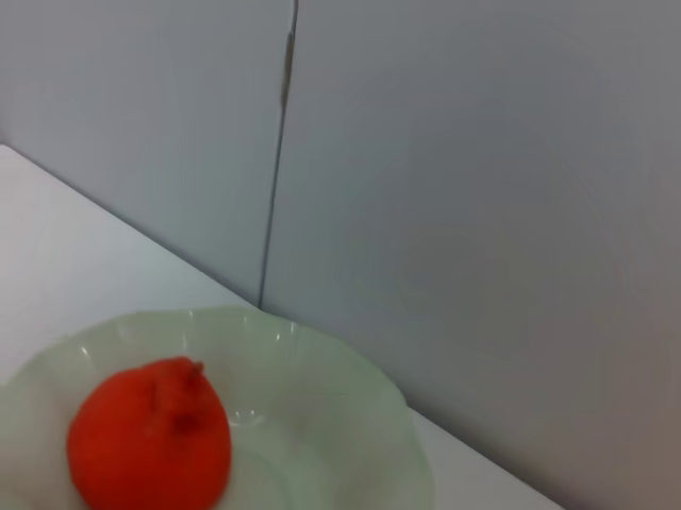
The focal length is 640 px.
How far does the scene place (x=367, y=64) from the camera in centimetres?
39.6

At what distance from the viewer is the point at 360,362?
393 millimetres

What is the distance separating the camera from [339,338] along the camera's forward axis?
1.573ft

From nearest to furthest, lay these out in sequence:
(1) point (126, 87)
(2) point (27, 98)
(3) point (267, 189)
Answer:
(3) point (267, 189) < (1) point (126, 87) < (2) point (27, 98)

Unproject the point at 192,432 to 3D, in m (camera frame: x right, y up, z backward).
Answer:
(-0.078, -0.088, -0.324)

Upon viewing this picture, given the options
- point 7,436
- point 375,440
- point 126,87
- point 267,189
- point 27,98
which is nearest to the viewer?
point 7,436

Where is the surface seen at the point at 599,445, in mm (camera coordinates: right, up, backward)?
(144, -109, -373)

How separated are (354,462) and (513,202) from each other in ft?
0.561

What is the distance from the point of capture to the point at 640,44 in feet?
0.992

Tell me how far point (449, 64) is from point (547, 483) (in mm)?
261

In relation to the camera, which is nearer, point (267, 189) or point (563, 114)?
point (563, 114)

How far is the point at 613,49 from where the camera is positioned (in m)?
0.310

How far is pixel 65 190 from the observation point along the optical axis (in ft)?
2.112

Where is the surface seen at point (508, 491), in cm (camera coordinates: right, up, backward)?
(9.8, -14.3, -39.6)

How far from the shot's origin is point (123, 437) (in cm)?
31.2

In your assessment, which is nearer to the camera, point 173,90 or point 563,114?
point 563,114

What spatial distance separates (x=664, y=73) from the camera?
30.0cm

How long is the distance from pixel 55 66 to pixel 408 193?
397 mm

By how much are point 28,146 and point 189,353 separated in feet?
1.365

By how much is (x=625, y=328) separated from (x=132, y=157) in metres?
0.429

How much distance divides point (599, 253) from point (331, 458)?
0.188 m

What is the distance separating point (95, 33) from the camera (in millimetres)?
556

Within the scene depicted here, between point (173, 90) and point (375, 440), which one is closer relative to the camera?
point (375, 440)
